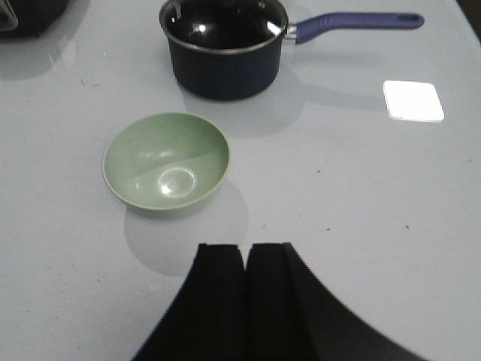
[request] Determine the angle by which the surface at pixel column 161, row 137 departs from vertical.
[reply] about 10 deg
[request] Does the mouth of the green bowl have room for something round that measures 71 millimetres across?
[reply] yes
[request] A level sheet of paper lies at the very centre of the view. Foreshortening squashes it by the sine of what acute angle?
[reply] about 54 deg
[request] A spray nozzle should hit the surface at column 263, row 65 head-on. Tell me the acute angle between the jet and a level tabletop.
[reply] about 4 deg
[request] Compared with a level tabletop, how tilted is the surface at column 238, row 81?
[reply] about 87 deg
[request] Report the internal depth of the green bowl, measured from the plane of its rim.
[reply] about 52 millimetres
